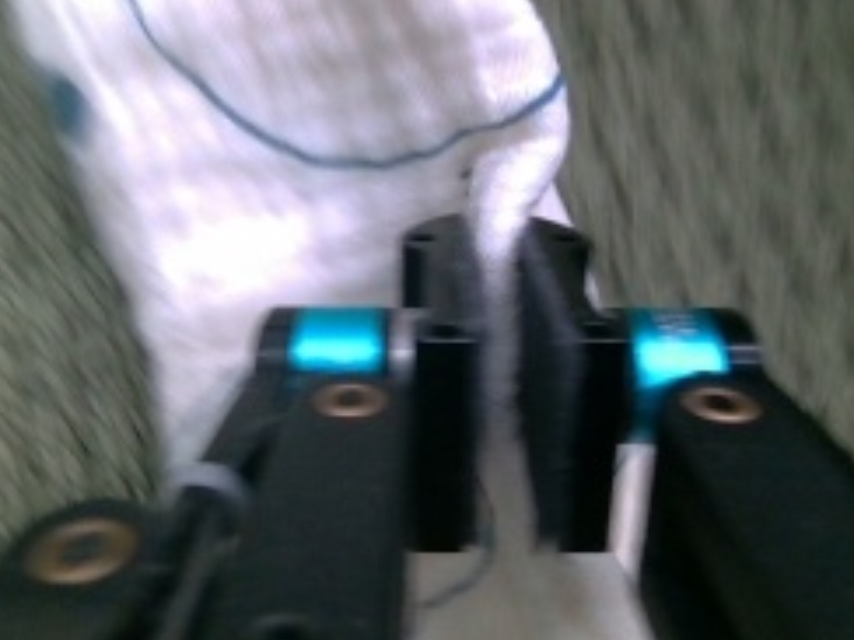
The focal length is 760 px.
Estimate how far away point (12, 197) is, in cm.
13.2
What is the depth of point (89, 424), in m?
0.129
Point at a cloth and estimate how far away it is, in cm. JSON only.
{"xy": [281, 33], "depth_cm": 11.7}
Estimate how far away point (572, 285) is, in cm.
8.9
